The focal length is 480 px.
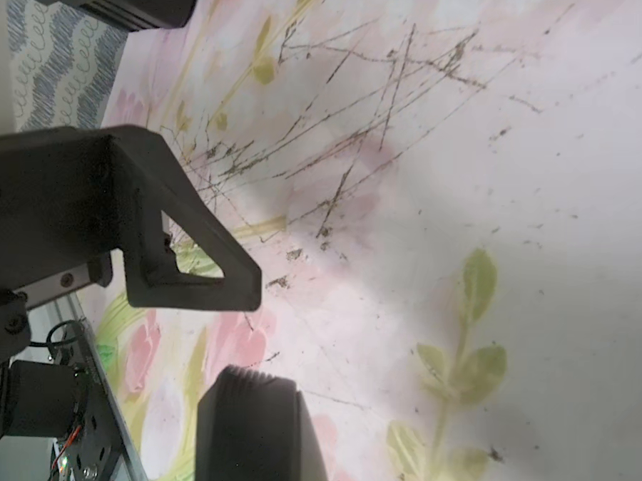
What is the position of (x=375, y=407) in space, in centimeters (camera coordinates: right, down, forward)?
(2.2, 6.6, 19.8)

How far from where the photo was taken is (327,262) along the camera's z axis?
0.786 ft

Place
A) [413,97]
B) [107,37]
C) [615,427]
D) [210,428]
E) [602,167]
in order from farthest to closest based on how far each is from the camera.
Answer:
[107,37], [413,97], [602,167], [615,427], [210,428]

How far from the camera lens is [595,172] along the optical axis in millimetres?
165

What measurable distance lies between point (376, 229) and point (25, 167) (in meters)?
0.142

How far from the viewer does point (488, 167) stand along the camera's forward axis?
7.52 inches

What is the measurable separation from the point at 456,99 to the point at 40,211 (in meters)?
0.167

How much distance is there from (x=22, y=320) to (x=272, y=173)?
16.6 cm

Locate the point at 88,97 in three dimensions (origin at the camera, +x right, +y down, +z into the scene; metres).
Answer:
(-0.309, -0.175, 0.622)

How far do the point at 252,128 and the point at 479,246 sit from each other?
18.5cm

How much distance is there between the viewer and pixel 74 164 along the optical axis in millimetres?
167

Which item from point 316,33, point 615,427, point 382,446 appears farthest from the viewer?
point 316,33

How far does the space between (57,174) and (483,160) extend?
0.156 meters

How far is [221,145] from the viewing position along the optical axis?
1.137ft

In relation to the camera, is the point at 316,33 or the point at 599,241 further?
the point at 316,33

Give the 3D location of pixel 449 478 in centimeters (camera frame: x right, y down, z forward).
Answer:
(4.5, 7.9, 16.8)

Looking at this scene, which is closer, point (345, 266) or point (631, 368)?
point (631, 368)

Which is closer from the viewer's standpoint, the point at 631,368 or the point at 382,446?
the point at 631,368

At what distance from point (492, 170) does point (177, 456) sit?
24.4 centimetres

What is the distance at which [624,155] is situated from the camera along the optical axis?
6.29 inches

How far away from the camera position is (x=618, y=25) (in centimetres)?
17.2

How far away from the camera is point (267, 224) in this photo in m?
0.284

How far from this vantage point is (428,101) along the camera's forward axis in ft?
0.724
